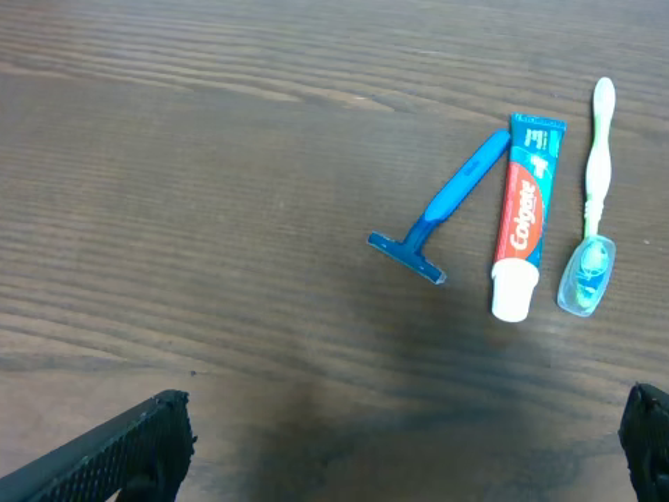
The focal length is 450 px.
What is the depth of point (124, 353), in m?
0.201
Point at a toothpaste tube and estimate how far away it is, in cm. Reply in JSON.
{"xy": [538, 133], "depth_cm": 27.4}
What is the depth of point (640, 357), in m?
0.208
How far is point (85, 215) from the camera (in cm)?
24.1
